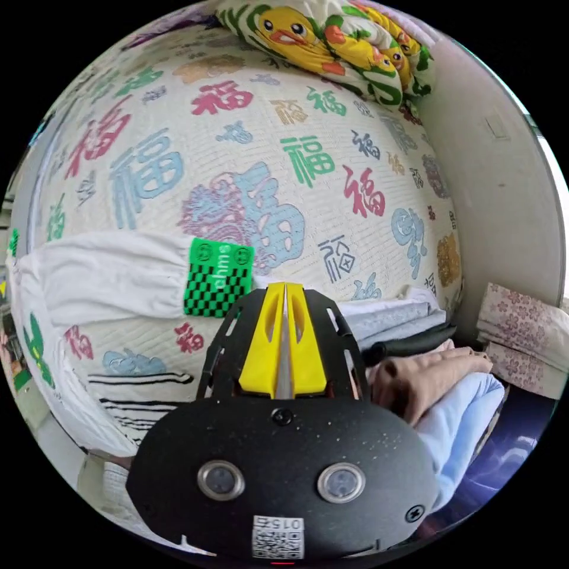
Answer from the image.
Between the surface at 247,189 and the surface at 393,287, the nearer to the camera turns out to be the surface at 247,189.
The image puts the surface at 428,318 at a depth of 242 mm.
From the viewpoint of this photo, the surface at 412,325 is 219 mm away.
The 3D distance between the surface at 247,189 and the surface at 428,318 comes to 390 mm.
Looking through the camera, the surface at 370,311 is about 223 mm away.
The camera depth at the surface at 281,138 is 236 mm.
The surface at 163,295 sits 218 mm from the camera.
